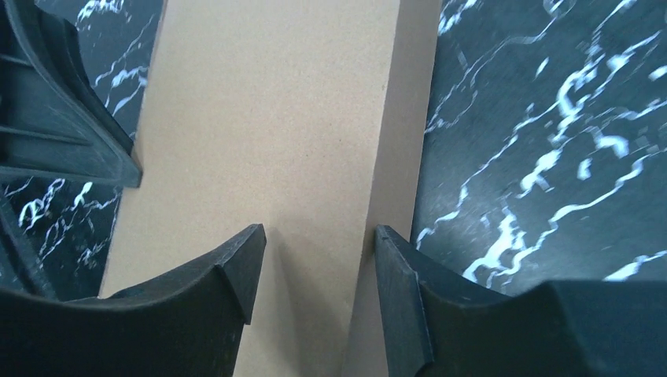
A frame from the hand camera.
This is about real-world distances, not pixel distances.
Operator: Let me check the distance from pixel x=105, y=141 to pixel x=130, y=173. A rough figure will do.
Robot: about 24mm
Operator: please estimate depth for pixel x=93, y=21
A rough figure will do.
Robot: about 360mm
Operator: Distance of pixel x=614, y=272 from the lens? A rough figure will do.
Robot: about 186mm
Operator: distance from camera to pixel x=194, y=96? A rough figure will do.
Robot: about 216mm
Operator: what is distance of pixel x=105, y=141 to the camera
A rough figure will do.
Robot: about 211mm
